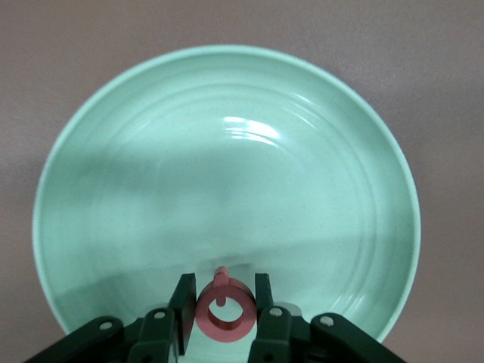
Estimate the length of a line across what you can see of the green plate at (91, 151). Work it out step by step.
Real size ≈ 19.1 cm
Opposite edges: (38, 185), (417, 197)
Apparent size = √((417 - 38)² + (197 - 185)²) = 379 px
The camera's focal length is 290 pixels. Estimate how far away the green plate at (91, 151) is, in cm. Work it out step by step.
Distance = focal length · real size / apparent size = 290 · 19.1 / 379 = 14.6 cm
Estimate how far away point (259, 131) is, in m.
0.161
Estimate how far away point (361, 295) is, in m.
0.165
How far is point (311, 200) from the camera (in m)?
0.168
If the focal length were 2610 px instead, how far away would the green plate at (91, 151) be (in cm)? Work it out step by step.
Distance = focal length · real size / apparent size = 2610 · 19.1 / 379 = 131.5 cm
